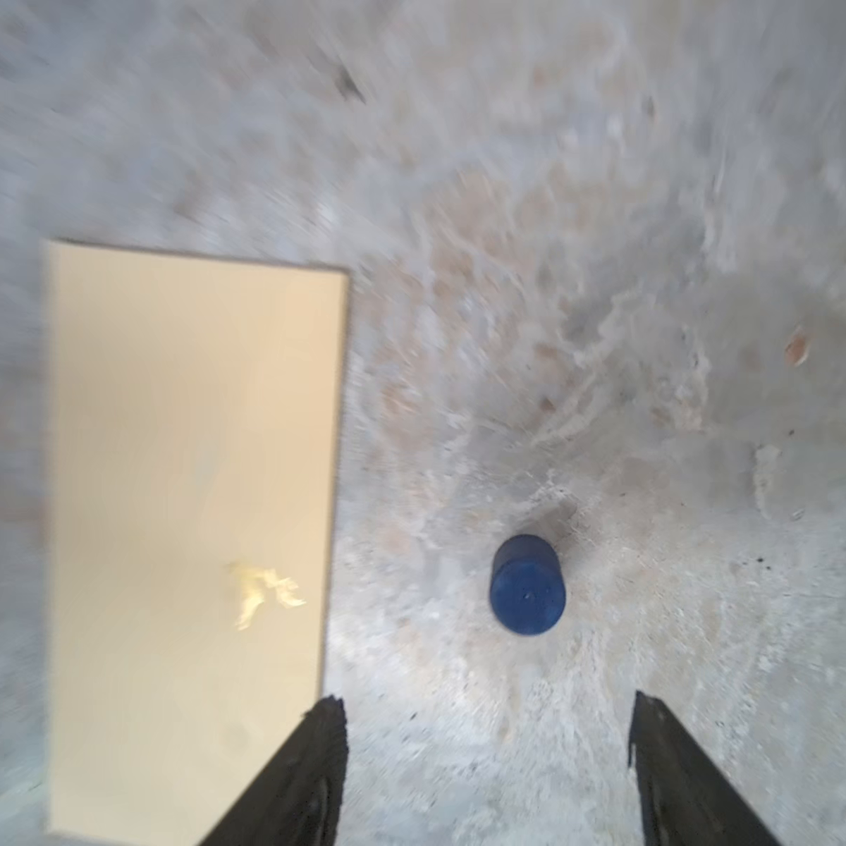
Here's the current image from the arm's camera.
Operator: Which side of the yellow-tan envelope, left or right in the image, would need padding to protect it from a sideways knock against the blue cap at column 528, row 584?
[A] right
[B] left
Robot: [A]
Operator: If the robot visits the blue cap at column 528, row 584 first and then the yellow-tan envelope, which way does it travel between them, left or right?
[A] left
[B] right
Robot: [A]
Operator: Reading the image from its top edge downward, does the yellow-tan envelope come after the blue cap at column 528, row 584?
[A] no
[B] yes
Robot: [A]
Operator: If the photo is rotated 90 degrees clockwise, which ends up farther left: the blue cap at column 528, row 584 or the yellow-tan envelope?
[A] the yellow-tan envelope
[B] the blue cap
Robot: [B]
